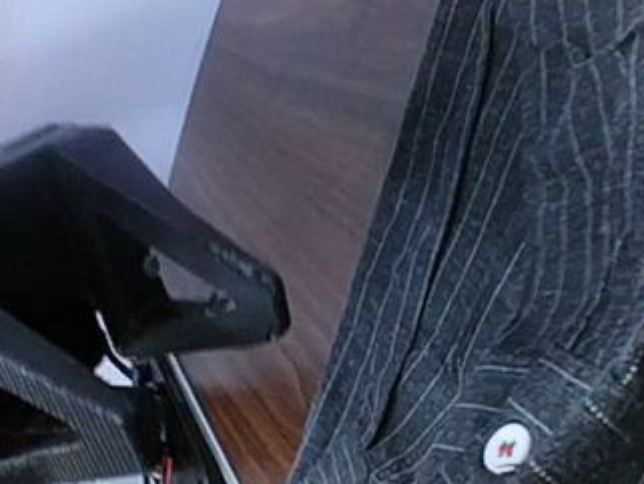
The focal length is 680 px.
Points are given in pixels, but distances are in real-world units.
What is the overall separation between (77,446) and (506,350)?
13.1 cm

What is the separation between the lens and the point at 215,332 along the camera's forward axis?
16.4 cm

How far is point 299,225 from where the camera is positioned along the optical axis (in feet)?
1.160

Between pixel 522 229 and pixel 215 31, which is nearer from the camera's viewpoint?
pixel 522 229

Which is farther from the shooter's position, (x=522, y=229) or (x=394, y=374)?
(x=394, y=374)

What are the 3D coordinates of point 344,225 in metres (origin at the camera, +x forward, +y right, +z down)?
(0.314, 0.010, -0.007)

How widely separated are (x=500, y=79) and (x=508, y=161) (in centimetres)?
3.1

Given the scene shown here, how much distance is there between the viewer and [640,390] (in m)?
0.107

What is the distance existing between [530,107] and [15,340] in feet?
0.527

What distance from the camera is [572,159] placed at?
185 mm

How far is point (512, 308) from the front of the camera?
205 millimetres

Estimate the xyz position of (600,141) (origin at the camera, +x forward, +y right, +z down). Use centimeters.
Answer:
(17.5, 7.6, -2.8)

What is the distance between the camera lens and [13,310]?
0.175 m

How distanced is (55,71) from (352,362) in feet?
1.334

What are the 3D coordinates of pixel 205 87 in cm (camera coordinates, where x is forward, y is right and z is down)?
(53.7, -9.6, -12.3)

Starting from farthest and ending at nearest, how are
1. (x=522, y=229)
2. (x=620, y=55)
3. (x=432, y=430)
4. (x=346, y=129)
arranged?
1. (x=346, y=129)
2. (x=432, y=430)
3. (x=522, y=229)
4. (x=620, y=55)

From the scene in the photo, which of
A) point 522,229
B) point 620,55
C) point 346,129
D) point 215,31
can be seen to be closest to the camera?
point 620,55

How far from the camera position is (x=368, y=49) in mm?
318

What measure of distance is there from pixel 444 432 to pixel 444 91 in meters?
0.126

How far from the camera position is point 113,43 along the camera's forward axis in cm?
54.8

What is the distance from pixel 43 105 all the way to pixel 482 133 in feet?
1.471

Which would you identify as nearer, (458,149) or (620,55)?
(620,55)

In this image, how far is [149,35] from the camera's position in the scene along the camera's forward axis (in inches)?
21.79
